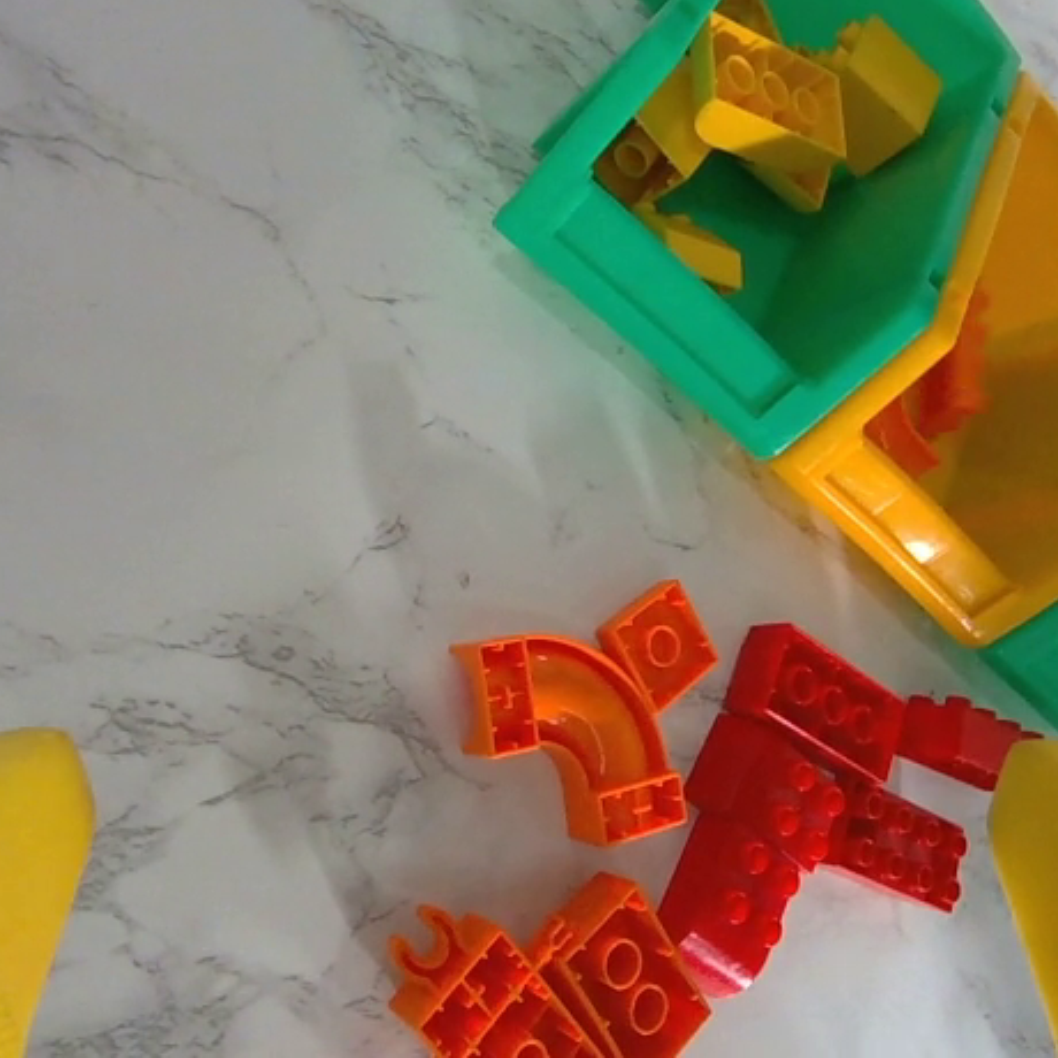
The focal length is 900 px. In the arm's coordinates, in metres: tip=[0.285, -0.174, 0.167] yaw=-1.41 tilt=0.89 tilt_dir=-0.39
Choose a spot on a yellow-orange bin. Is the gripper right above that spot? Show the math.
Yellow-orange bin: at (1026, 507)
Going straight down, the gripper lands at: (205, 726)
Offset right in the picture ≈ 0.293 m
Offset up in the picture ≈ 0.082 m
Picture right, in the arm's axes = (cos(yaw), sin(yaw)) = (cos(-1.41), sin(-1.41)) = (0.160, -0.987)
Picture up, in the arm's axes = (-sin(yaw), cos(yaw)) = (0.987, 0.160)
Move = offset right × picture right + offset up × picture up = 0.293 × (0.160, -0.987) + 0.082 × (0.987, 0.160) = (0.128, -0.276) m
Target = tip + move = (0.285, -0.174) + (0.128, -0.276) = (0.413, -0.450) m
Distance to move = √(0.128² + (-0.276)²) = 0.304 m
Lined up (within 0.02 m)? 0.304 ≥ 0.02, so no
